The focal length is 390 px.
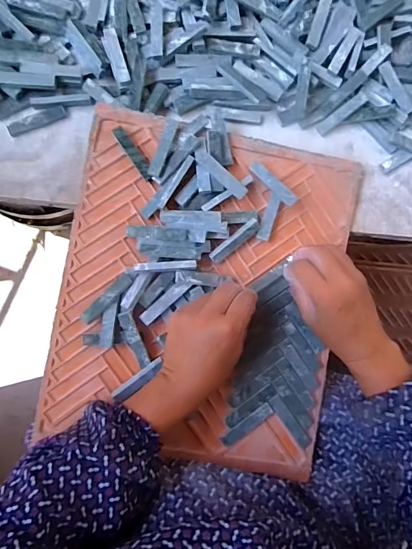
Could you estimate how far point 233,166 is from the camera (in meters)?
0.430

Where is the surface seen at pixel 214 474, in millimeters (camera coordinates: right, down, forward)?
(9, 198, 386)

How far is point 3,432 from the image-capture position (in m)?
0.789

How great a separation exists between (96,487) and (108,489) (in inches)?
0.39

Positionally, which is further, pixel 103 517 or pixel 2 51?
pixel 2 51

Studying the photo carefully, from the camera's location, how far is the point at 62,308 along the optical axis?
40.7 cm

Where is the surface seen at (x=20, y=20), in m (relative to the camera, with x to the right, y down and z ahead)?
(-0.202, -0.276, 0.424)

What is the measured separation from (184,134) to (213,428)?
0.319 m

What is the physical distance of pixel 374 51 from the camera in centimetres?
45.1

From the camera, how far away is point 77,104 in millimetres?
432

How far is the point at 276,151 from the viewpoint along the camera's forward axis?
43.4 centimetres

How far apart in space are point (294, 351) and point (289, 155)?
21.7 centimetres

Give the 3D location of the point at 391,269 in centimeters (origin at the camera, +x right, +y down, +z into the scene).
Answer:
(32.1, -0.9, 67.7)

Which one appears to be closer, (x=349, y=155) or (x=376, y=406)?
(x=376, y=406)

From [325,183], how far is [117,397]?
323mm

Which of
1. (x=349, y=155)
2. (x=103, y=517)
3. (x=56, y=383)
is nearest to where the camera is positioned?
(x=103, y=517)

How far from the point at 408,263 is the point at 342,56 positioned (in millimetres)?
377

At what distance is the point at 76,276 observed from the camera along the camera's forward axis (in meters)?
0.414

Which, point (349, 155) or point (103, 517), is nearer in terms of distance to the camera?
point (103, 517)

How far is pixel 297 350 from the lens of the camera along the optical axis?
43.0cm

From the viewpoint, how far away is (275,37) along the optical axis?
1.461 ft

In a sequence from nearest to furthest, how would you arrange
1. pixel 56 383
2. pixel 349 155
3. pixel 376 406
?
pixel 376 406
pixel 56 383
pixel 349 155

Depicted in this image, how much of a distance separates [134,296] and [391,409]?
0.865 feet
